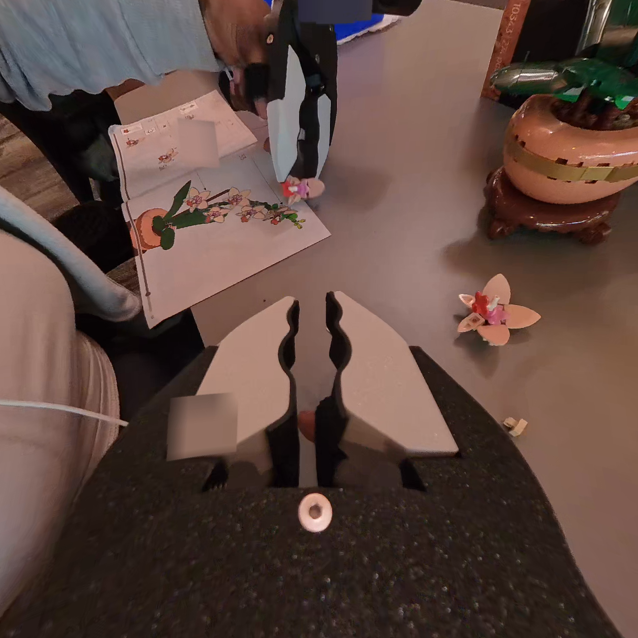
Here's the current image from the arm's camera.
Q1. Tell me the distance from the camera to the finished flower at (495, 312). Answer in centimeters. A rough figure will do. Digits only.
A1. 17

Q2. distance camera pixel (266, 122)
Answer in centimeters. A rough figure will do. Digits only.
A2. 37

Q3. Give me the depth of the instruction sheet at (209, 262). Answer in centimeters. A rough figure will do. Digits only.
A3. 26

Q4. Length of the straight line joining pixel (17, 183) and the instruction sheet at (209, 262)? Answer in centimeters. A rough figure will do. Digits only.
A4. 293

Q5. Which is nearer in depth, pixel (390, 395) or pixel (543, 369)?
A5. pixel (390, 395)

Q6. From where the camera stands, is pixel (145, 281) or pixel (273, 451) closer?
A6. pixel (273, 451)

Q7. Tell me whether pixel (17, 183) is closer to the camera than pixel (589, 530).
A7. Nope.

